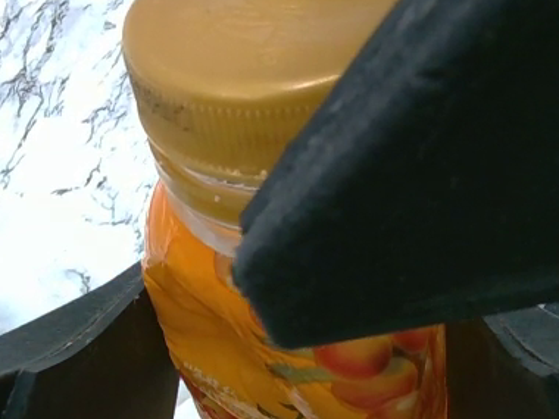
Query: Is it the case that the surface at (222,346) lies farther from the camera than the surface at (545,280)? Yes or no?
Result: yes
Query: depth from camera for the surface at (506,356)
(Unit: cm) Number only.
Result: 8.0
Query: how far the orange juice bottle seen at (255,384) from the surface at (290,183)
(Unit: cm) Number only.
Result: 6.4
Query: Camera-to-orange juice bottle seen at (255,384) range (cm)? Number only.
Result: 9.8
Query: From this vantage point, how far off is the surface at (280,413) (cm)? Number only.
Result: 10.0
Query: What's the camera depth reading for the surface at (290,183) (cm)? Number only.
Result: 4.2
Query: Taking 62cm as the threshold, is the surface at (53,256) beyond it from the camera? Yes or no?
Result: no
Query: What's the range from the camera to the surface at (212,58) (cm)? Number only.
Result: 6.2
